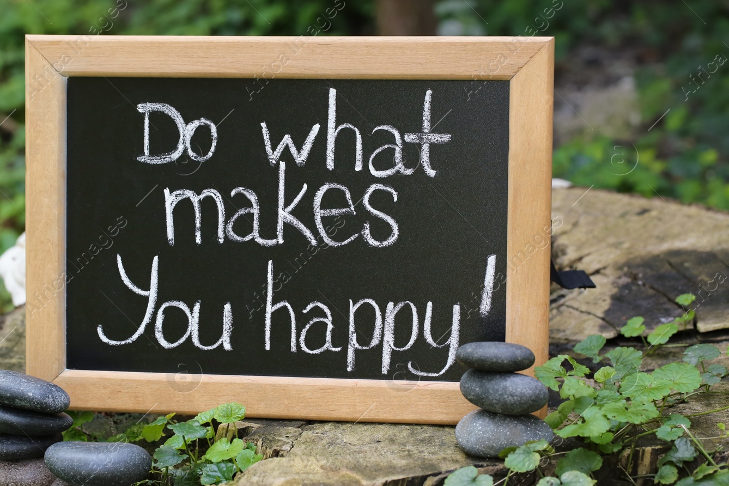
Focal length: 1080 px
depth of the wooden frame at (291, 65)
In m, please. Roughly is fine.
0.70 m.
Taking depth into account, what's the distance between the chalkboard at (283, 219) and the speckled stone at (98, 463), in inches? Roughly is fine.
8 in.
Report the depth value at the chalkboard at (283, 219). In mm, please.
716 mm.
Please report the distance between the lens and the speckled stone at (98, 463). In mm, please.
627 mm.
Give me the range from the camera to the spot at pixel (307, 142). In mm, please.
713 mm.
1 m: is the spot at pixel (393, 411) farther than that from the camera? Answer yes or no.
No.
